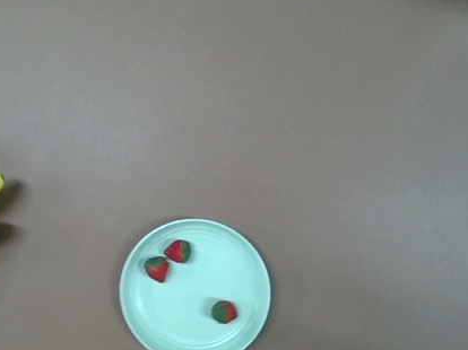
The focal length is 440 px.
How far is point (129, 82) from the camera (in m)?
0.596
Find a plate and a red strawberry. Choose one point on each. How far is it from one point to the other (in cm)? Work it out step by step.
Plate: pixel (165, 314), depth ~ 60.6 cm
Red strawberry: pixel (156, 267), depth ~ 58.3 cm
Gap in the image plane ~ 6.9 cm
Depth gap = 60.6 - 58.3 = 2.3 cm
Distance = sqrt(gap in the image plane**2 + depth gap**2) = sqrt(6.9**2 + 2.3**2) = 7.3 cm
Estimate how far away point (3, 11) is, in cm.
60.7
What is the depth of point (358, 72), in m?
0.566
